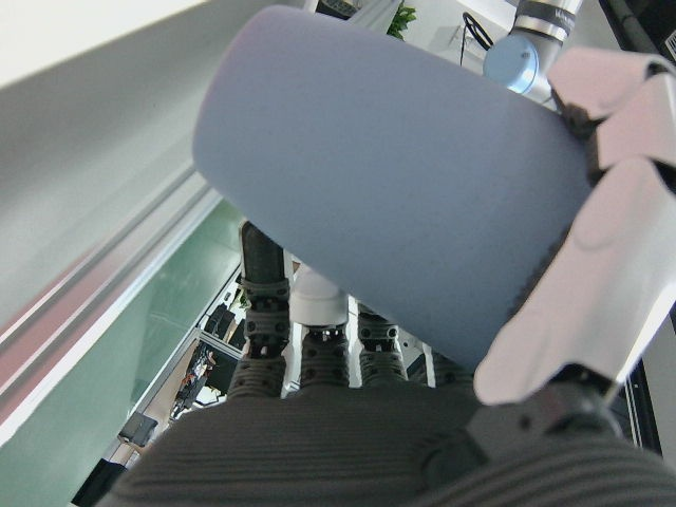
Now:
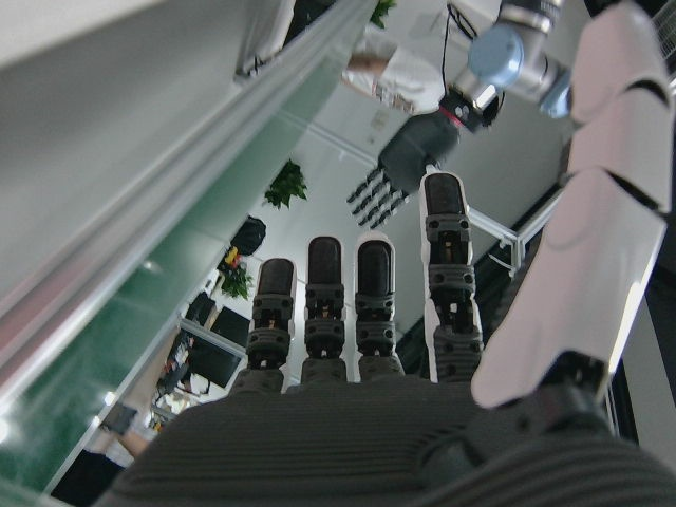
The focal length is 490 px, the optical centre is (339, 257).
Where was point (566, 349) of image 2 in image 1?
on the gripper
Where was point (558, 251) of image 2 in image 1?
on the gripper
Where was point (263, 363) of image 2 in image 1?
on the gripper
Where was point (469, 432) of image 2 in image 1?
on the gripper
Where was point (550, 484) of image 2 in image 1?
on the gripper
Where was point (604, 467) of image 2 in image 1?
on the gripper
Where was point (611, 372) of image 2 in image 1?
on the gripper
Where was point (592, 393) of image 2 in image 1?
on the gripper
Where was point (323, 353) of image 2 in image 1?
moved
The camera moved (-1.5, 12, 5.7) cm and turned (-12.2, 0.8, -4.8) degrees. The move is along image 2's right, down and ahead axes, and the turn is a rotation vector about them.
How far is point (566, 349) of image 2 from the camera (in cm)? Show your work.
In image 1: it moves with the camera, so can't triangulate
Depth by eye ≈ 7.1 cm
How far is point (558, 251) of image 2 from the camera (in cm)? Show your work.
In image 1: it moves with the camera, so can't triangulate
Depth by eye ≈ 7.8 cm
